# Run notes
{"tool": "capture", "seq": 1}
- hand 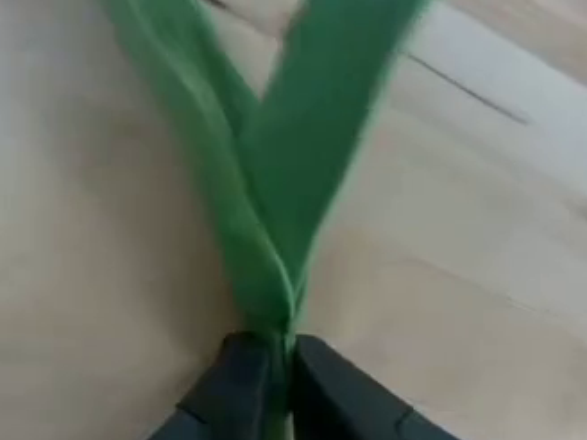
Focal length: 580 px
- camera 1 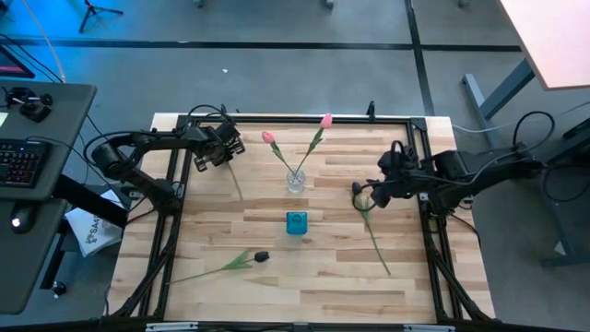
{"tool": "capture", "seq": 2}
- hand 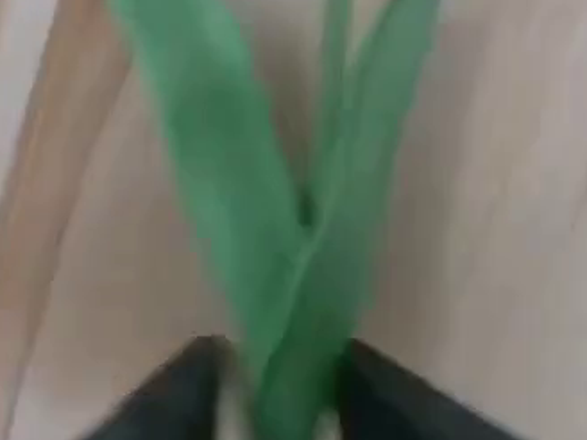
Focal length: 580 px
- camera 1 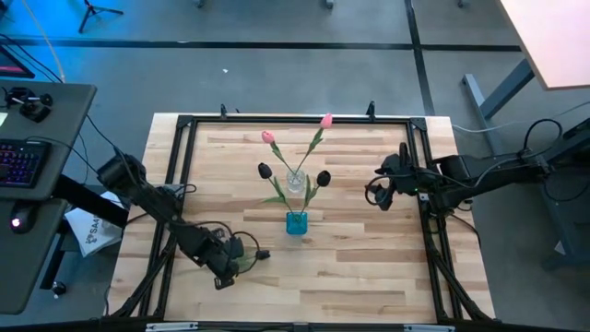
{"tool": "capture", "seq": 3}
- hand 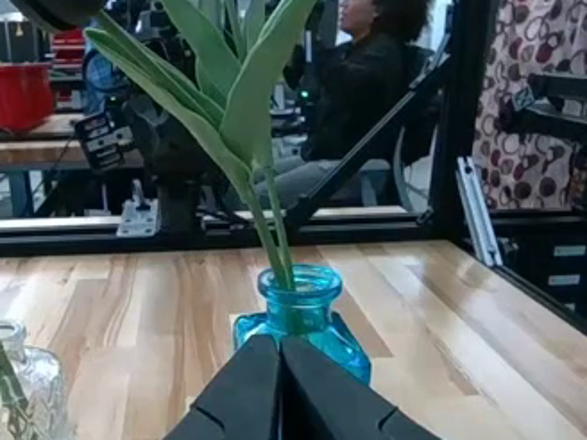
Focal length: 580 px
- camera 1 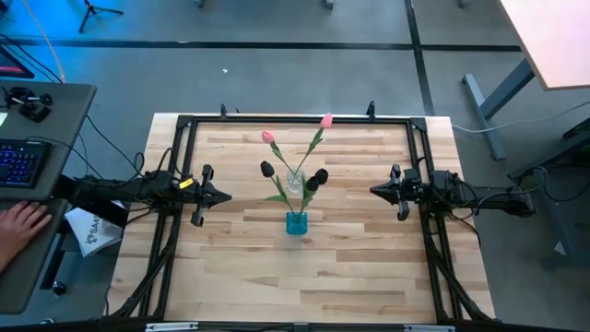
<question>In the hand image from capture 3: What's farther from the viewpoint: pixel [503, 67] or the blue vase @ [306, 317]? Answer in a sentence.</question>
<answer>Between the blue vase @ [306, 317] and pixel [503, 67], the one that lies farther from the camera is pixel [503, 67].</answer>
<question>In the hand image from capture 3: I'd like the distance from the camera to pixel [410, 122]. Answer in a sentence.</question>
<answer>The estimated depth of pixel [410, 122] from the camera is 30.3 in.</answer>
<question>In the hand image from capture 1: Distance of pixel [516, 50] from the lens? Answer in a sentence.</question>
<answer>From where the picture was taken, pixel [516, 50] is about 4.1 in away.</answer>
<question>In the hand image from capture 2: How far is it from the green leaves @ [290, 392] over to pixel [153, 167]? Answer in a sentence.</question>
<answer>The real-world distance between the green leaves @ [290, 392] and pixel [153, 167] is approximately 1.8 in.</answer>
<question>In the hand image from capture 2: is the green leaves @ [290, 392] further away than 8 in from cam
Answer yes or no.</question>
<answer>no</answer>
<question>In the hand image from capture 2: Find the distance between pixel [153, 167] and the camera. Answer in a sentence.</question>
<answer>Pixel [153, 167] sits 3.7 in from the camera.</answer>
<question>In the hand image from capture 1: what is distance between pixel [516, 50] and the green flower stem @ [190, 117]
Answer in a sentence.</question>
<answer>The real-world distance between pixel [516, 50] and the green flower stem @ [190, 117] is approximately 2.2 in.</answer>
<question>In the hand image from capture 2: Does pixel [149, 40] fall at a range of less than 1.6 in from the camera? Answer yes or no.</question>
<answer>no</answer>
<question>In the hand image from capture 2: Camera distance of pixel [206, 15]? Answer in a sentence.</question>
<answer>The depth of pixel [206, 15] is 3.5 in.</answer>
